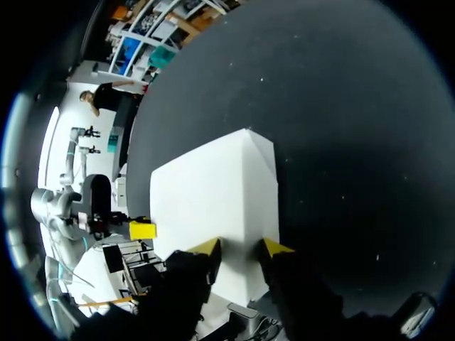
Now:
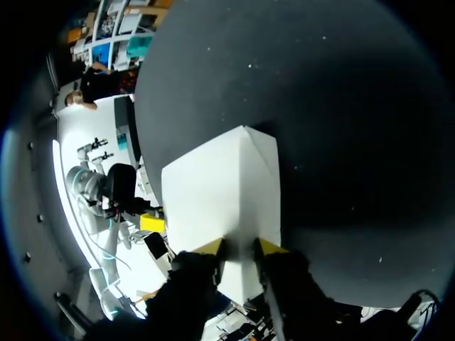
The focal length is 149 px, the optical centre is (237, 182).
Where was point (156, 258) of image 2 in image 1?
[111, 271]
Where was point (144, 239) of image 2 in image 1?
[103, 248]
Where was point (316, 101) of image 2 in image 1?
[311, 108]
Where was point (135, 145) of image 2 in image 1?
[123, 151]
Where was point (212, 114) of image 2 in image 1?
[216, 117]
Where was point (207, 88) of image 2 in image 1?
[218, 95]
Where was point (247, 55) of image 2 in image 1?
[261, 72]
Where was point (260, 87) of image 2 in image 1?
[266, 97]
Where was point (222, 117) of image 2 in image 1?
[225, 120]
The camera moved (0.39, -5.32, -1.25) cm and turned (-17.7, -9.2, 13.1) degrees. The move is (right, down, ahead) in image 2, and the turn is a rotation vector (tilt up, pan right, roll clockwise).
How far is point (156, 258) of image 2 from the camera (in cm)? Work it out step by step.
Same point in image 1: (111, 271)
Lens distortion: too large to triangulate
Depth ~ 160.9 cm
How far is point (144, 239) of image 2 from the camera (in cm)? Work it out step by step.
Same point in image 1: (103, 248)
Lens distortion: too large to triangulate
Depth ~ 159.1 cm
